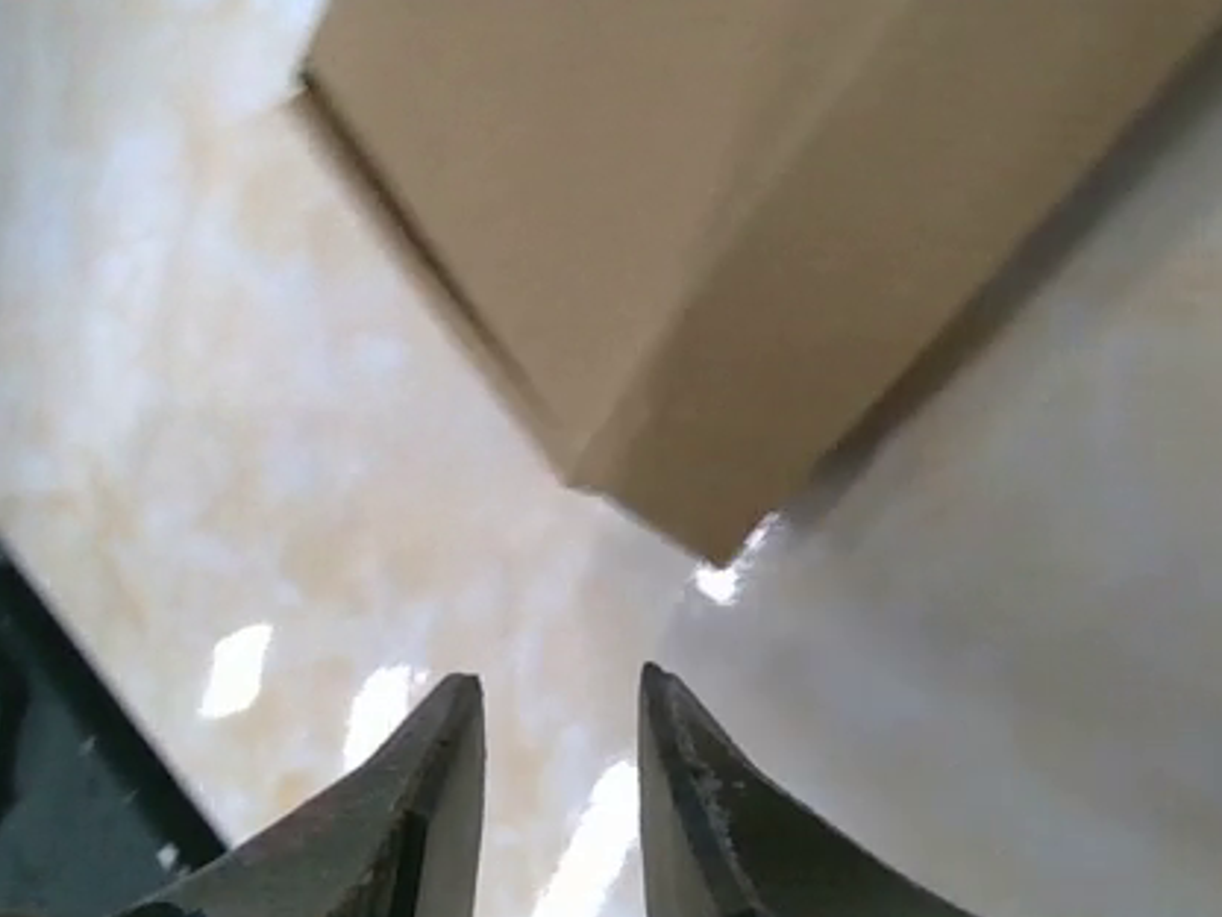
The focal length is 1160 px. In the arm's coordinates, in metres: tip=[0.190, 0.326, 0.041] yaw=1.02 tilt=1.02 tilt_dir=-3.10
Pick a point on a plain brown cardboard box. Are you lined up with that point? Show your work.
Plain brown cardboard box: at (712, 104)
Going straight down, the gripper lands at: (698, 665)
Error right in the picture ≈ 0.025 m
Error up in the picture ≈ 0.070 m
Picture right, in the arm's axes = (cos(yaw), sin(yaw)) = (cos(1.02), sin(1.02)) = (0.523, 0.852)
Picture up, in the arm's axes = (-sin(yaw), cos(yaw)) = (-0.852, 0.523)
Move = error right × picture right + error up × picture up = 0.025 × (0.523, 0.852) + 0.070 × (-0.852, 0.523) = (-0.047, 0.058) m
Goal = tip + move = (0.190, 0.326) + (-0.047, 0.058) = (0.143, 0.384) m
Length of the move = √((-0.047)² + 0.058²) = 0.075 m
Lined up (within 0.02 m)? 0.075 ≥ 0.02, so no
